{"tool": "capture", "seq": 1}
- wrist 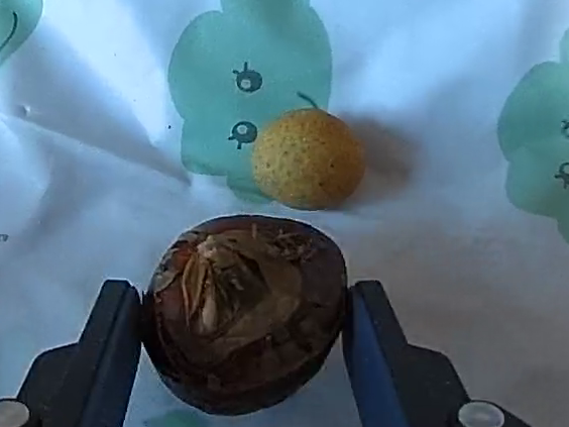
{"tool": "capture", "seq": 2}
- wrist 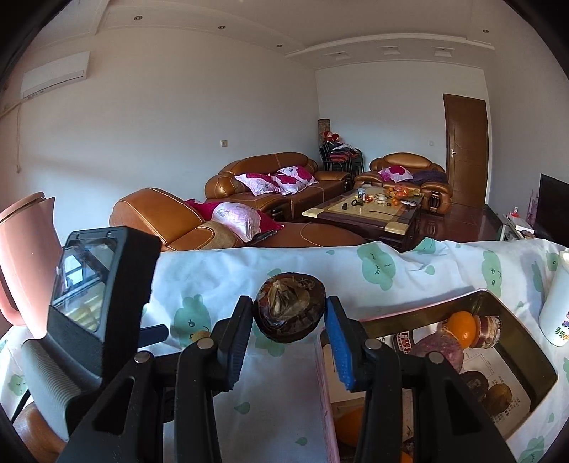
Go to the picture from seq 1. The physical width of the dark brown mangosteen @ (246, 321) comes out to 3.7 cm.
